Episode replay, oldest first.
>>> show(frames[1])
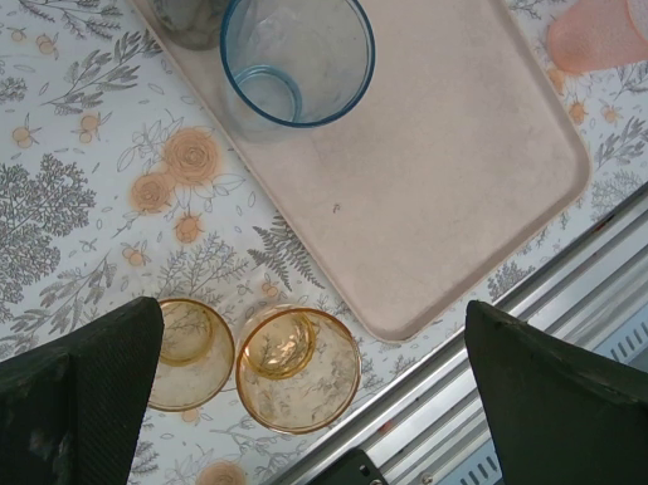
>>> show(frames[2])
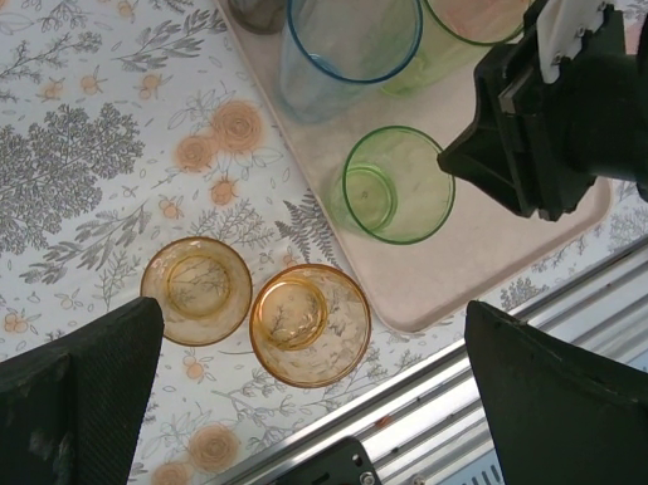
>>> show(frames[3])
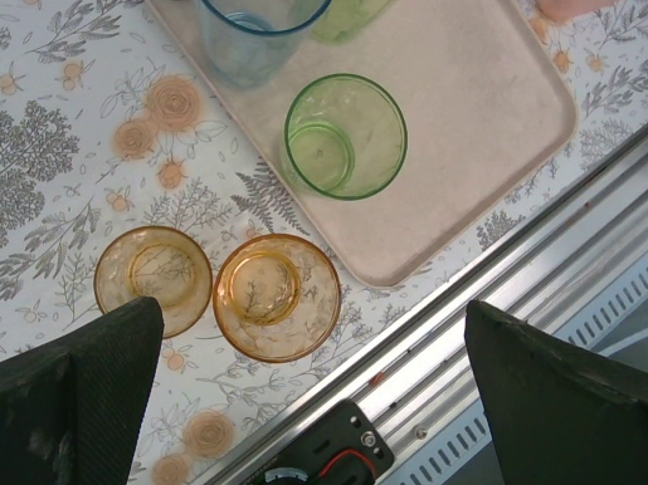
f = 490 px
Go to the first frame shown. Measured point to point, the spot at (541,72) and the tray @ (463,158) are 108mm apart.
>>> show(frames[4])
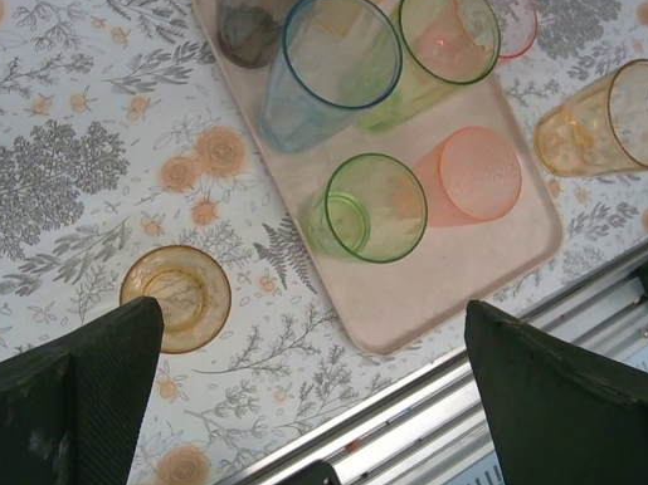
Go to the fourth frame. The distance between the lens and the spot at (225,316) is 338mm.
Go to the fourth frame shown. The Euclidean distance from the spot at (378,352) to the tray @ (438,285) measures 89mm.
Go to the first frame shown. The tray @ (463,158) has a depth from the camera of 440mm.
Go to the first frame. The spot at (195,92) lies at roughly 374mm from the camera.
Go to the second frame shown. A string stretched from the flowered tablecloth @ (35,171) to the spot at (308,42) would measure 245mm.
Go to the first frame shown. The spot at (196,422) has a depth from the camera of 391mm.
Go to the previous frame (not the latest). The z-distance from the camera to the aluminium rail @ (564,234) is 474mm.
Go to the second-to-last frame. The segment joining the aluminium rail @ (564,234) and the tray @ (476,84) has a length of 165mm.
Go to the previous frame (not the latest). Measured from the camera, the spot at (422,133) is 434mm away.
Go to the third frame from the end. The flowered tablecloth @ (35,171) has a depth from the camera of 374mm.
